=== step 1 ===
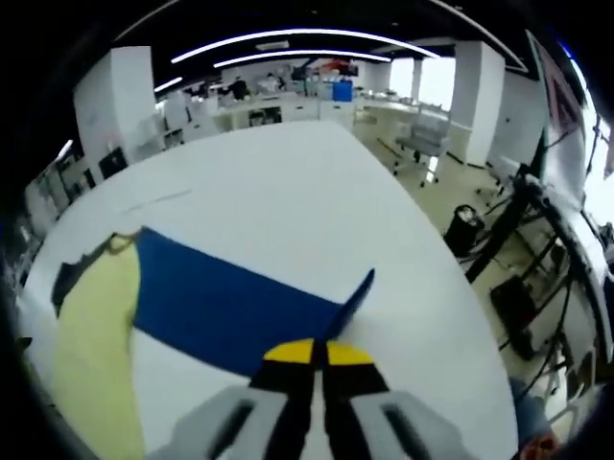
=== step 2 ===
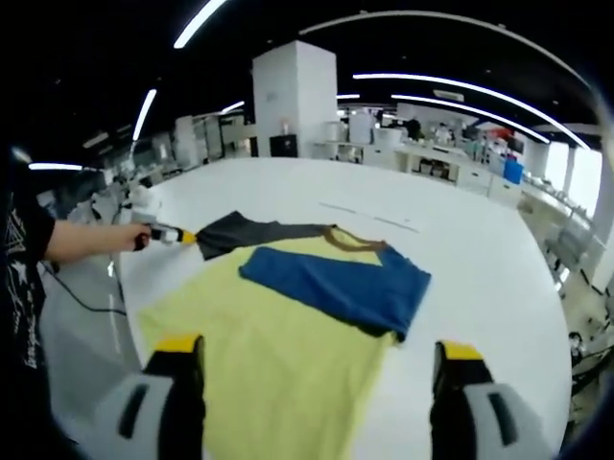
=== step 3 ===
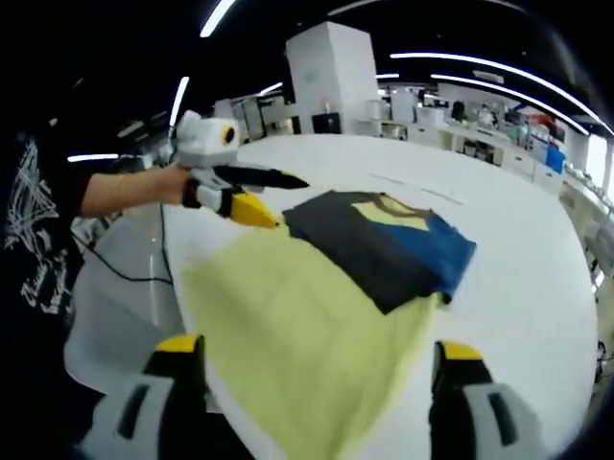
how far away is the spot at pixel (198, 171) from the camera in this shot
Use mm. 204
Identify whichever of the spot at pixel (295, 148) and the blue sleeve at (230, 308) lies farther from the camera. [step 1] spot at pixel (295, 148)
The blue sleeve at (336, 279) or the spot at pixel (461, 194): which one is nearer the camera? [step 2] blue sleeve at (336, 279)
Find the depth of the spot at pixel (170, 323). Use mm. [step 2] 244
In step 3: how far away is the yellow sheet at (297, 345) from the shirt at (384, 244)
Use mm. 188
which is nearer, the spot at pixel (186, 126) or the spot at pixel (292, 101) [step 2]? spot at pixel (292, 101)
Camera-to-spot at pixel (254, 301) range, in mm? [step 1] 202
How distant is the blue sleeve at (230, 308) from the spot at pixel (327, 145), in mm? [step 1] 521
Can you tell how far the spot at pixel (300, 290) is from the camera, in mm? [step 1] 212
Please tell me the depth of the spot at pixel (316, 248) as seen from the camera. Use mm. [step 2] 387
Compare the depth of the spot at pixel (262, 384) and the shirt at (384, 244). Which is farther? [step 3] shirt at (384, 244)
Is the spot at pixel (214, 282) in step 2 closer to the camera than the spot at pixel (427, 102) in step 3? Yes.
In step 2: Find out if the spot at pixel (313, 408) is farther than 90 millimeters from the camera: Yes.
